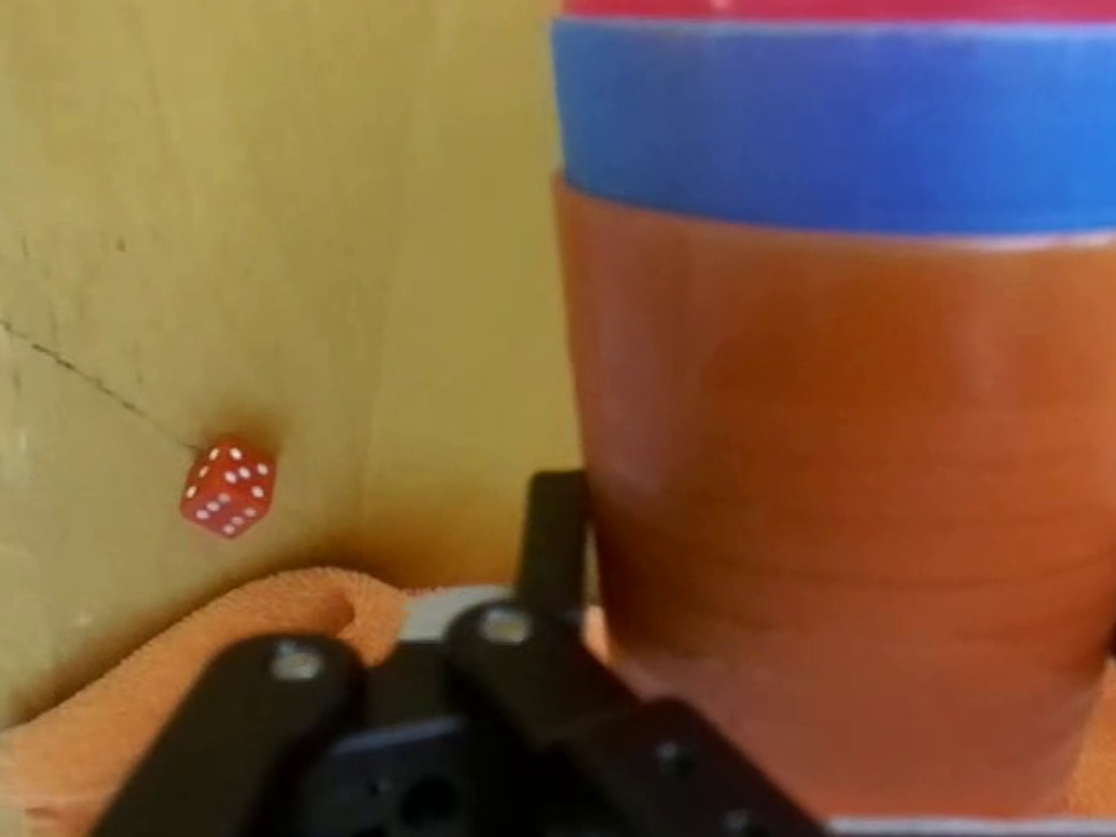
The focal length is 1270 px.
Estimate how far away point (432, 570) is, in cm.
33.6
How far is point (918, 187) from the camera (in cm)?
10.4
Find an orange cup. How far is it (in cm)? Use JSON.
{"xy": [884, 401], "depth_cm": 11.4}
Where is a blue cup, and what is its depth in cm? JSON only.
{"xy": [890, 130], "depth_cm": 10.3}
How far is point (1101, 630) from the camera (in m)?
0.139
